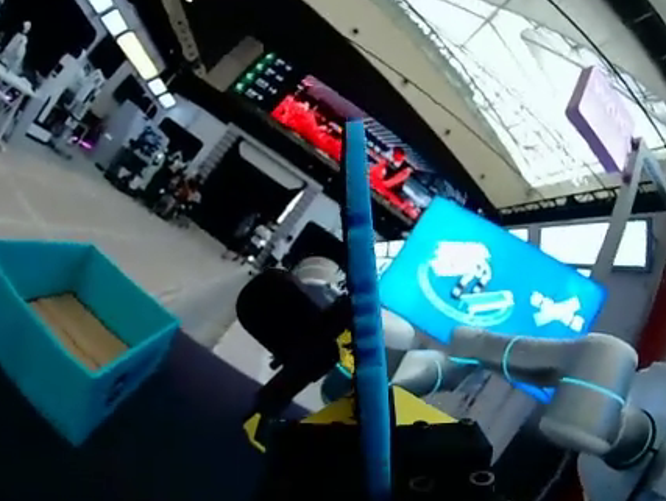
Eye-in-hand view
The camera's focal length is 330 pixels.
How far off is pixel <270, 55> from whoever took this picture? Round it.

roughly 6.6 meters

Need depth of pixel <225, 289> from the camera. Round it.

roughly 5.1 meters

Tell me the distance from the viewpoint to pixel <370, 95>. Round it.

roughly 6.2 meters

What is the distance between the camera and pixel <548, 97>? Round it.

roughly 3.9 meters

Which lies at the greater depth: pixel <485, 166> or pixel <507, 105>?

pixel <485, 166>

Guess how far pixel <147, 111> is from the lens. Round it.

roughly 6.3 meters

